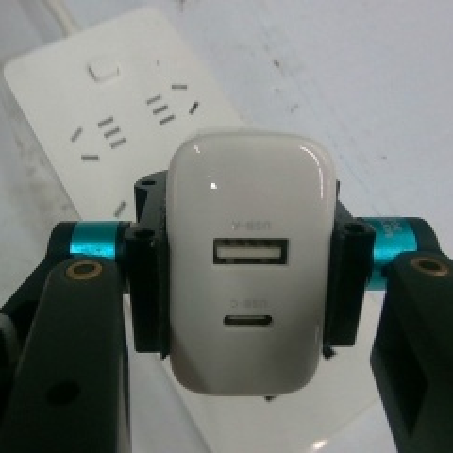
[INFO] the white charger at pixel 251,180 overall length: 6.0 centimeters
[INFO] the white charger at pixel 251,180 camera range: 8.6 centimeters
[INFO] the white charger at pixel 251,180 breadth: 3.4 centimeters
